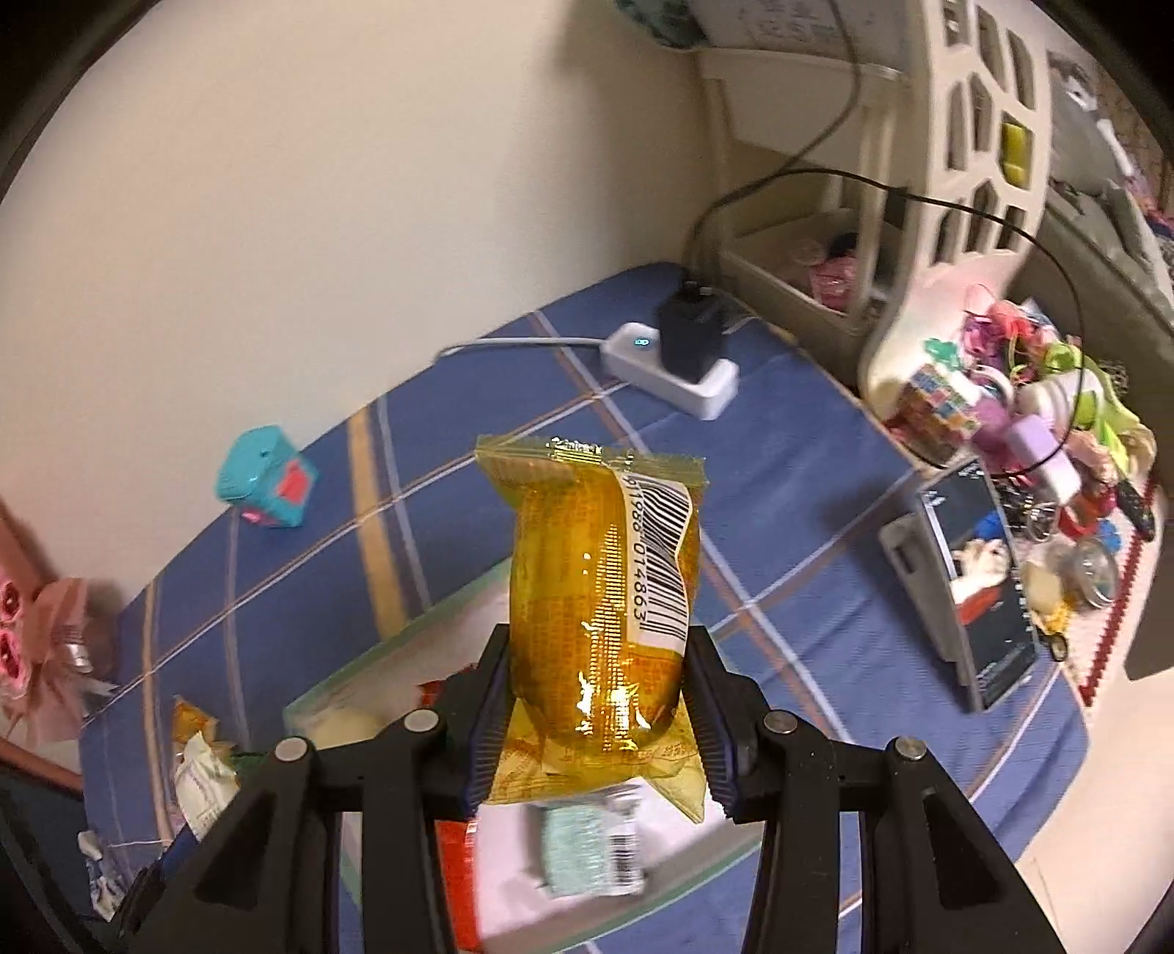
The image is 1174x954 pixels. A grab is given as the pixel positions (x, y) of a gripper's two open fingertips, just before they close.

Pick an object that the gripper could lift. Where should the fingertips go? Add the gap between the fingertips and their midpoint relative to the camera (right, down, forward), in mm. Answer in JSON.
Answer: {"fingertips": [[637, 310], [745, 331]], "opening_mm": 86, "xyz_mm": [70, -146, 308]}

